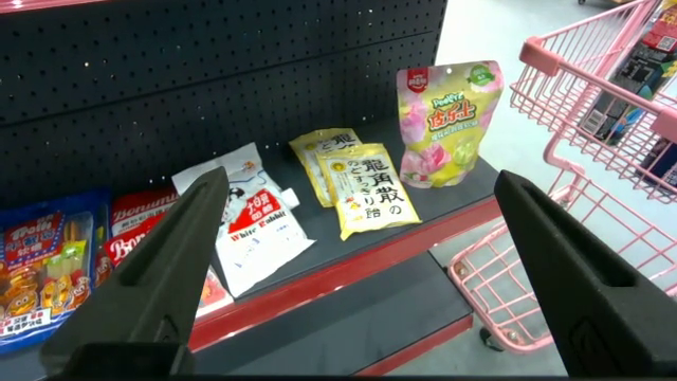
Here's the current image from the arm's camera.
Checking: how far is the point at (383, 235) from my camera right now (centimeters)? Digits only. 53.9
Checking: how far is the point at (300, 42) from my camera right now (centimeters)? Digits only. 56.8
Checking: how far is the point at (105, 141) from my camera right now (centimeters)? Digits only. 53.3
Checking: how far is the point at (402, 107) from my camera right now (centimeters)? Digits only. 52.4
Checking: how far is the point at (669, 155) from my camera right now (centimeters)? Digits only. 44.2
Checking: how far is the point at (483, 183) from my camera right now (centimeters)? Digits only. 61.4
